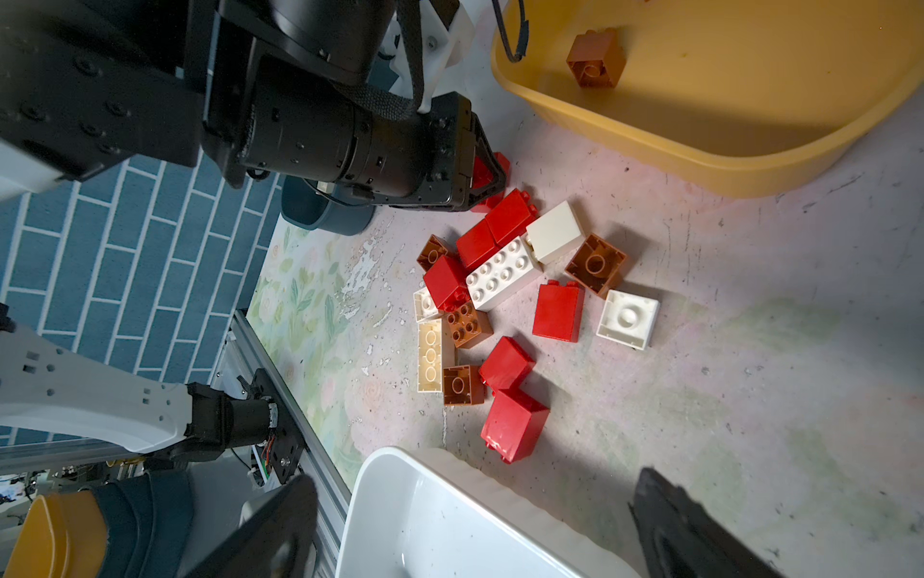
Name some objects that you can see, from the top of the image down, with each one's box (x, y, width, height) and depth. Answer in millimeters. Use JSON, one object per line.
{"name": "yellow container", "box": [491, 0, 433, 197], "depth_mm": 214}
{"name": "brown toy brick", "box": [567, 28, 59, 60], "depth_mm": 241}
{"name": "white toy brick", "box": [526, 201, 60, 65], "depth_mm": 260}
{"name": "brown toy brick", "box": [565, 234, 63, 65], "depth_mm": 239}
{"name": "brown toy brick", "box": [417, 235, 41, 37], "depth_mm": 333}
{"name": "white toy brick", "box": [466, 236, 76, 75], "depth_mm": 276}
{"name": "white toy brick", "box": [413, 287, 28, 37], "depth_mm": 347}
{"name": "white toy brick", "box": [597, 290, 62, 60], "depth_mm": 223}
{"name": "brown toy brick", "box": [446, 301, 47, 48], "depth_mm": 297}
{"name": "white toy brick", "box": [417, 318, 39, 75], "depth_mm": 314}
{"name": "brown toy brick", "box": [443, 365, 42, 41], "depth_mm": 295}
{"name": "white plastic bin", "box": [336, 447, 303, 131], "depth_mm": 305}

